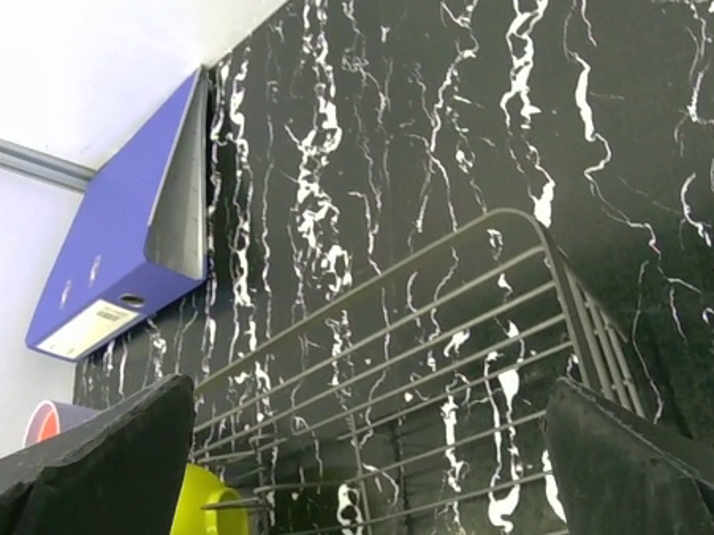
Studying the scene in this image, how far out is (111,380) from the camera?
76.6cm

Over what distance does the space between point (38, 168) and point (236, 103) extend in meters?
0.39

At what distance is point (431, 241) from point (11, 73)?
1.985 ft

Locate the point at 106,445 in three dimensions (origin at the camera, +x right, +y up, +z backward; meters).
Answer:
(-0.042, -0.030, -0.103)

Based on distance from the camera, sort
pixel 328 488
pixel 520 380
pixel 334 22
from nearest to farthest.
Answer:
pixel 520 380 → pixel 328 488 → pixel 334 22

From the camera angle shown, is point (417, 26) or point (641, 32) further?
point (417, 26)

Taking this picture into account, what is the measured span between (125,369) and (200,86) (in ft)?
1.14

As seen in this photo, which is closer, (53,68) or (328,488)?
(328,488)

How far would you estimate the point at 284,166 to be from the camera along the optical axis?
0.60 meters

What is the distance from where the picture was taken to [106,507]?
102 mm

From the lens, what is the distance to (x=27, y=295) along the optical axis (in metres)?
0.86

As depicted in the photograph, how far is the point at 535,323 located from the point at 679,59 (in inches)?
6.56

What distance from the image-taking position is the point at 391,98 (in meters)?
0.51

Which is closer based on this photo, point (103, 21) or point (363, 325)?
point (363, 325)

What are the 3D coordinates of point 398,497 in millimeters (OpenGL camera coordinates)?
(28, -155, -406)

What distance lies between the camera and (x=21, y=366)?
827 millimetres

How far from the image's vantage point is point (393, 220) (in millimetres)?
476

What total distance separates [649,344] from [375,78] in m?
0.33

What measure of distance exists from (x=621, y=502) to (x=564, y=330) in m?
0.27

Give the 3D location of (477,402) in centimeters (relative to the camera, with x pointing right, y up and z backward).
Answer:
(7.5, -8.5, -38.1)

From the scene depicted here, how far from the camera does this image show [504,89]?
43.0 cm

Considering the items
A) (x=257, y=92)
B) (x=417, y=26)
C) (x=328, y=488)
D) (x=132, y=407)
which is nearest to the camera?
(x=132, y=407)

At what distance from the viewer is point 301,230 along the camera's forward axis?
0.56m
